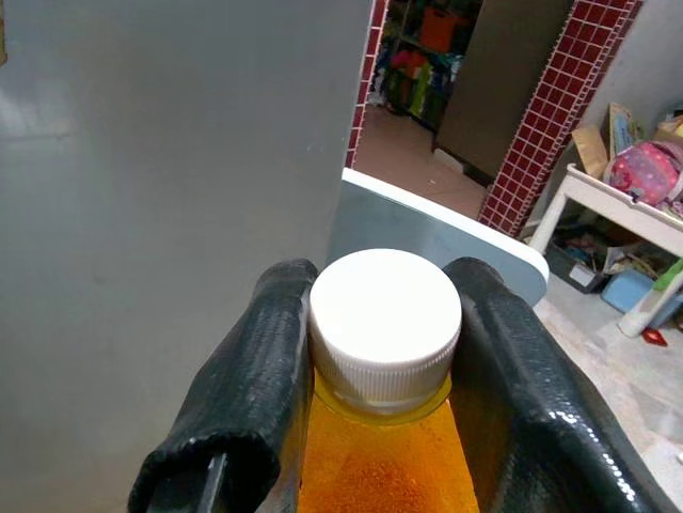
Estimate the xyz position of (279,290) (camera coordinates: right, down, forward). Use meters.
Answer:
(-0.011, 0.007, 0.078)

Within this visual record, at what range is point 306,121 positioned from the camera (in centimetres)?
33.5

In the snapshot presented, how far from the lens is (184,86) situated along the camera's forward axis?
0.264m

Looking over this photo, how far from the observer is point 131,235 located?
30.0 cm

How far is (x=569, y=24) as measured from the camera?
1.341 m

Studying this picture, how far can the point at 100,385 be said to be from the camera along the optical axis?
14.32 inches

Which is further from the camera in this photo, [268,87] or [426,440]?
[268,87]

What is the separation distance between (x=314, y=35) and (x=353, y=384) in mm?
284

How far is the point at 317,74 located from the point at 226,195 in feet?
0.373

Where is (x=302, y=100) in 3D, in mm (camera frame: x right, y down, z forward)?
(-29, -114, 322)

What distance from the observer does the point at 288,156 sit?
344 millimetres

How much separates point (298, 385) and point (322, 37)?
0.295m

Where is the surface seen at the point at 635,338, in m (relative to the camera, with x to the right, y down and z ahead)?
(0.945, 0.278, 1.358)

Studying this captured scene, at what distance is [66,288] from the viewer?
0.294 meters

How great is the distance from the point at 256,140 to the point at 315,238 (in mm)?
128

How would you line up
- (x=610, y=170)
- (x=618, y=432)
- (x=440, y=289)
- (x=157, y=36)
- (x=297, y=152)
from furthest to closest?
(x=610, y=170)
(x=297, y=152)
(x=157, y=36)
(x=440, y=289)
(x=618, y=432)

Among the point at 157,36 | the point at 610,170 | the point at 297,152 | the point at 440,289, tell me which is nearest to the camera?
the point at 440,289

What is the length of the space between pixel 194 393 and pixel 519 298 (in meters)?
0.056

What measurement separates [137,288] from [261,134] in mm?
152

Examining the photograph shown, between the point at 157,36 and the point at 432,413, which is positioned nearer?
the point at 432,413

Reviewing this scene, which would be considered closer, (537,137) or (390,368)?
(390,368)

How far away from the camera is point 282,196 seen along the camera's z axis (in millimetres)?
363

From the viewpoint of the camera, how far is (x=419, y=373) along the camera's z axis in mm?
72
